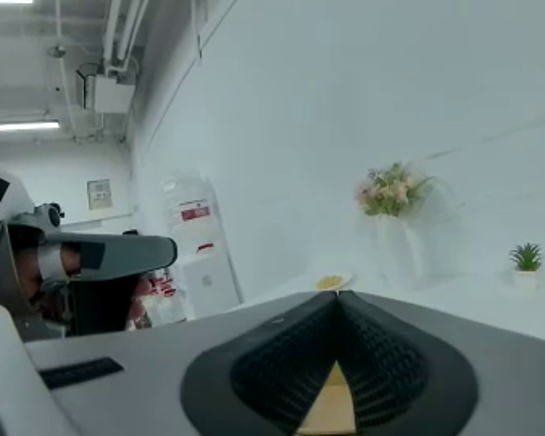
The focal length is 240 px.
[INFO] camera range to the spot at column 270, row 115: 954 millimeters
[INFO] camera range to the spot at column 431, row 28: 384 millimeters
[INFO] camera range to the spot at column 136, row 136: 4018 millimeters
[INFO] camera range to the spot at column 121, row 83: 2679 millimeters
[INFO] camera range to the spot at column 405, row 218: 526 millimeters
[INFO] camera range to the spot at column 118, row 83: 2651 millimeters
